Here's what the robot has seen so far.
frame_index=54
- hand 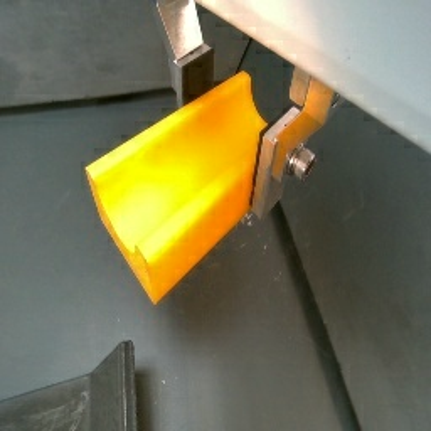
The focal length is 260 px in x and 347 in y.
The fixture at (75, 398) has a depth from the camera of 0.150 m.
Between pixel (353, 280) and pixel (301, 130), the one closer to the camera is pixel (301, 130).
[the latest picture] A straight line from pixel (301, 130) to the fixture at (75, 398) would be 0.162 m long.
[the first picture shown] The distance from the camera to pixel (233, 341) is 0.176 m.
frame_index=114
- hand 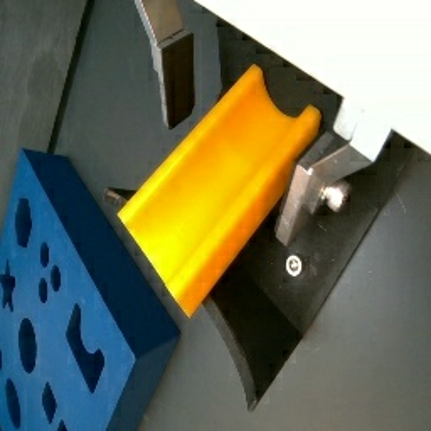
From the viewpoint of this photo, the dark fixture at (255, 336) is 0.134 m away.
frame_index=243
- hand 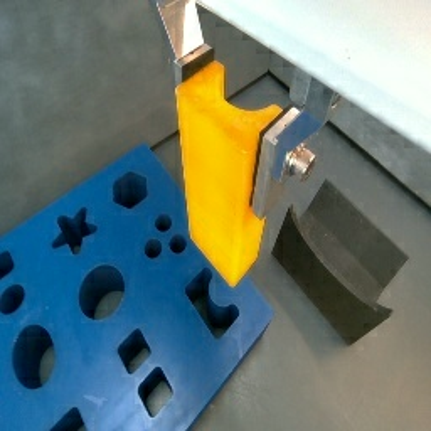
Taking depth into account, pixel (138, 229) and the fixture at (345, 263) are 0.259 m apart.
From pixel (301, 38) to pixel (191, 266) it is 0.219 m.
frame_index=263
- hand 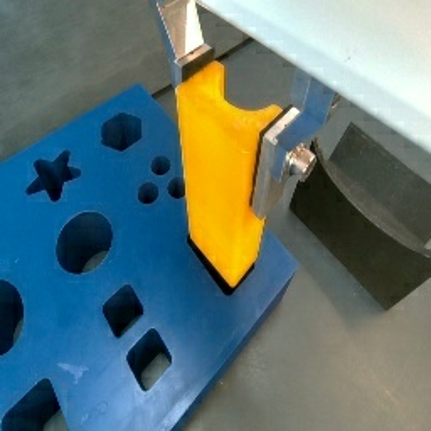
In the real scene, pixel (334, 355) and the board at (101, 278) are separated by 0.198 m, point to point.
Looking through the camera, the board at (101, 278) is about 0.194 m away.
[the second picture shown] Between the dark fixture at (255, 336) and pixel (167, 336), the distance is 0.100 m.
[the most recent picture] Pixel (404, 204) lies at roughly 0.278 m from the camera.
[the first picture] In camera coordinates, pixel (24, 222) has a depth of 0.209 m.
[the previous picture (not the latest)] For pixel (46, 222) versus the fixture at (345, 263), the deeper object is the fixture at (345, 263).
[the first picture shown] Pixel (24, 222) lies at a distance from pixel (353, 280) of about 0.245 m.
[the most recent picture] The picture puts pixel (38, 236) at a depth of 0.207 m.
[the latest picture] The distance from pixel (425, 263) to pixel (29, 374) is 0.283 m.
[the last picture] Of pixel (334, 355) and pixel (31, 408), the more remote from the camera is pixel (334, 355).
